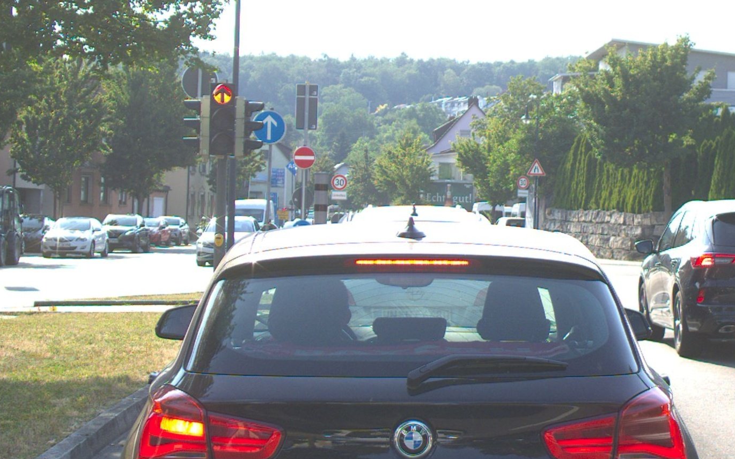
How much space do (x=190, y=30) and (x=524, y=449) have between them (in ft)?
40.7

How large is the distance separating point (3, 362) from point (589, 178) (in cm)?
6439

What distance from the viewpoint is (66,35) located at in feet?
52.8

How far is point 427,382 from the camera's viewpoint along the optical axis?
4.98 metres

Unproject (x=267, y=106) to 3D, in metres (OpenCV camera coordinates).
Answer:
(-1.56, -1.91, 28.95)

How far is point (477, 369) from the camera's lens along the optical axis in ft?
17.1

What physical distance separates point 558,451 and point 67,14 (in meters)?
11.9

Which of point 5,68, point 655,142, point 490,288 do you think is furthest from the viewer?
point 655,142

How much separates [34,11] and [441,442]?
502 inches

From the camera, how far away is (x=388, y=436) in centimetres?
488

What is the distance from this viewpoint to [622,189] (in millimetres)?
72853

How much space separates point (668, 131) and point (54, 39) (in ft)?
155

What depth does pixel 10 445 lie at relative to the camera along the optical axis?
420 inches

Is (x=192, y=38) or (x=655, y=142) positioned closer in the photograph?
(x=192, y=38)

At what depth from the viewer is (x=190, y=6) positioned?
1704 cm

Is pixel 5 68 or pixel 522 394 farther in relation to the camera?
pixel 5 68

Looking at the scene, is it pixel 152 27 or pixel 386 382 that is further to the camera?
pixel 152 27

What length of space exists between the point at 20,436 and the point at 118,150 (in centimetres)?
6952

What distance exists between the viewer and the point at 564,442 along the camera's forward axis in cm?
491

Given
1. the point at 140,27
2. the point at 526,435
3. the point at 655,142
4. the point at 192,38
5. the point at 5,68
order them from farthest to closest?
1. the point at 655,142
2. the point at 140,27
3. the point at 192,38
4. the point at 5,68
5. the point at 526,435

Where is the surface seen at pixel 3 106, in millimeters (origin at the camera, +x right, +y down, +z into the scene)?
(-12165, -4079, 61785)

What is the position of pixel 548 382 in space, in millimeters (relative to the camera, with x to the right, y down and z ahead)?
(505, 425, 5135)

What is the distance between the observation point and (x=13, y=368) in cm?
1592
